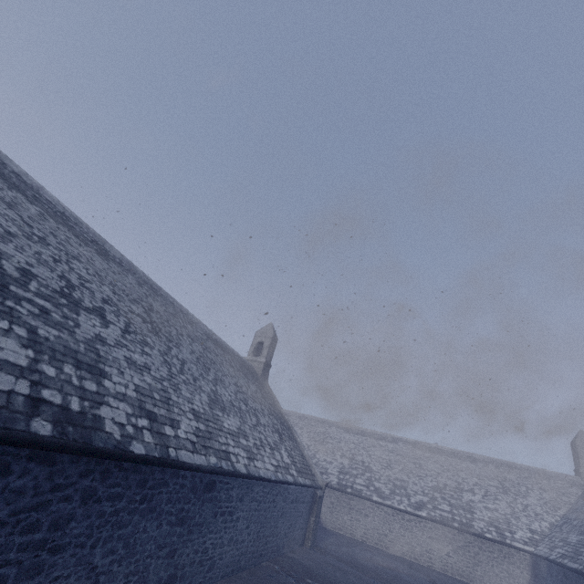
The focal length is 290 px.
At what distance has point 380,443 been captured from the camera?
3061 centimetres

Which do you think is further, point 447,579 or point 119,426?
point 447,579

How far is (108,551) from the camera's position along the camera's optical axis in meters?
5.61

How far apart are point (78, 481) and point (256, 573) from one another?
8923 mm

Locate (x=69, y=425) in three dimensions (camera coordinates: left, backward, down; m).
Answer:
(3.75, -4.93, 2.26)

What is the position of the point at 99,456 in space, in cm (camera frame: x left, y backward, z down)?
(342, -520, 293)

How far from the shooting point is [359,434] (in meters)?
32.1

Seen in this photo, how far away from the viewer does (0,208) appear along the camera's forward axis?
7.30 metres

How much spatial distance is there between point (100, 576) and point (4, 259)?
6555 millimetres

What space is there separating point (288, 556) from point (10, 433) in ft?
47.2

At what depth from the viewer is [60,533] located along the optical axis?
4836 mm

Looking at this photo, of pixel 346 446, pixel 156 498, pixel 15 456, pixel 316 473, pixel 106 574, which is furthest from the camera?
pixel 346 446

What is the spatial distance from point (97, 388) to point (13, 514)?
7.23 ft

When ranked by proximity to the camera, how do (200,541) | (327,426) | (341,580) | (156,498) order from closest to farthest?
1. (156,498)
2. (200,541)
3. (341,580)
4. (327,426)

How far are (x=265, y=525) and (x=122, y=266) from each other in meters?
12.0

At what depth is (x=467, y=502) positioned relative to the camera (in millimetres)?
23328

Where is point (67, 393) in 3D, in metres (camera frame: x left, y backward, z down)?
(4.09, -5.33, 1.86)

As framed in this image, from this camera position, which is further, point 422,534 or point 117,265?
point 422,534

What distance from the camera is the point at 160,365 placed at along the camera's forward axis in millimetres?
9148

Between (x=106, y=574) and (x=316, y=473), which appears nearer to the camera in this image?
(x=106, y=574)

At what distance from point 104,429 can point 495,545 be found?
27.6 m

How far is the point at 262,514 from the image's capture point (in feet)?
37.3

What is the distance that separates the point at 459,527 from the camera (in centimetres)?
2127
